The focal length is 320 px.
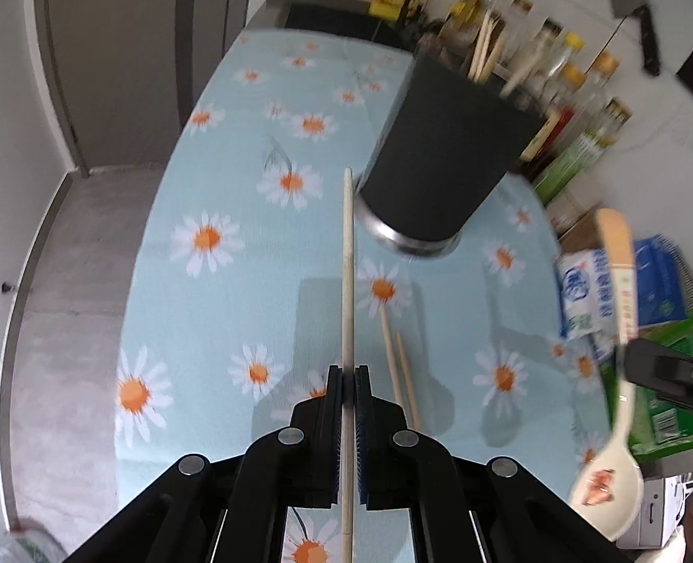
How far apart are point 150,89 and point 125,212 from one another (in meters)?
0.577

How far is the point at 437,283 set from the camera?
276 millimetres

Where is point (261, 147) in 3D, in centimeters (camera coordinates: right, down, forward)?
(-8.9, -14.2, 30.7)

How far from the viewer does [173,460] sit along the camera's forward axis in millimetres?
157

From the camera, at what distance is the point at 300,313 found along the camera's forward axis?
230 millimetres

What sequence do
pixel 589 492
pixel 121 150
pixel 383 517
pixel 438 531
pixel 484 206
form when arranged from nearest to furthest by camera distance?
pixel 438 531 < pixel 383 517 < pixel 589 492 < pixel 484 206 < pixel 121 150

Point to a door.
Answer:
[117,56]

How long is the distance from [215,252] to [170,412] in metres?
0.126

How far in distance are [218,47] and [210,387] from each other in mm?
1251

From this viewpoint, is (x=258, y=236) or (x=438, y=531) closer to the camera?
(x=438, y=531)

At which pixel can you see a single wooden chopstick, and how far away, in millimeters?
(347, 282), 144 millimeters

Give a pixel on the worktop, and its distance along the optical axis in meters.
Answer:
[225, 313], 0.216 meters

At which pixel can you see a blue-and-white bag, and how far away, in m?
(591, 292), 0.287 m

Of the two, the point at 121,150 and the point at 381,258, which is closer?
the point at 381,258

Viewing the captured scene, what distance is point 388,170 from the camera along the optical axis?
24.0 centimetres

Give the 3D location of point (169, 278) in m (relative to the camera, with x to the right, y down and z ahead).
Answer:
(-0.135, -0.004, 0.216)

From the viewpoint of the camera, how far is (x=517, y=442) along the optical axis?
0.218 metres

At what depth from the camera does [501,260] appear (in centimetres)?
31.4

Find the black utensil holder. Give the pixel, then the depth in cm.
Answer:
(446, 158), 20.0 cm

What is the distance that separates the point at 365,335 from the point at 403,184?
0.391 ft

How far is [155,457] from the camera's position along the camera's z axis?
0.154 m

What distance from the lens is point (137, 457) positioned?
0.150 metres
